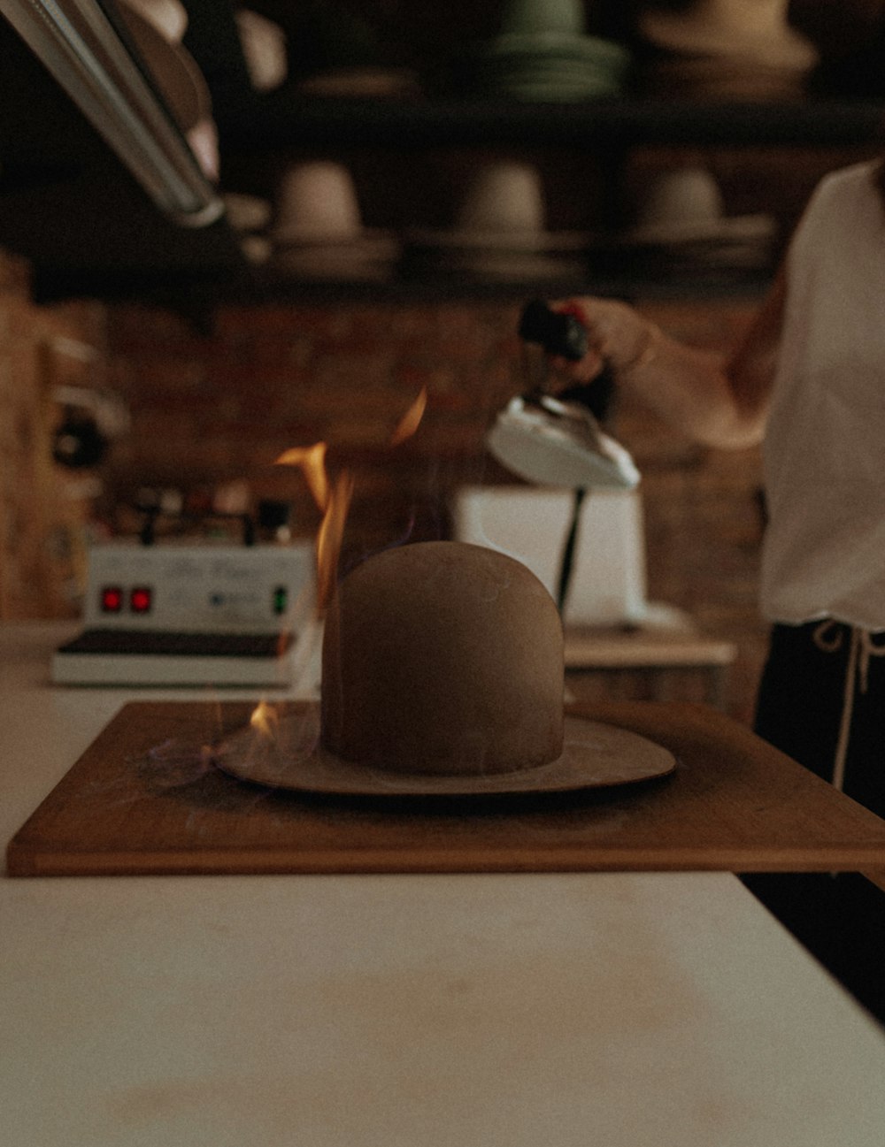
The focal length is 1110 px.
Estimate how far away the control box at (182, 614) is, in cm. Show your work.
Opposite edges: (54, 654), (310, 655)
Physical size ~ 34.2 cm
Size in pixels = sqrt((310 - 54)**2 + (655 - 654)**2) = 256 px
Distance = focal length * physical size / size in pixels = 1110 * 34.2 / 256 = 148.3 cm
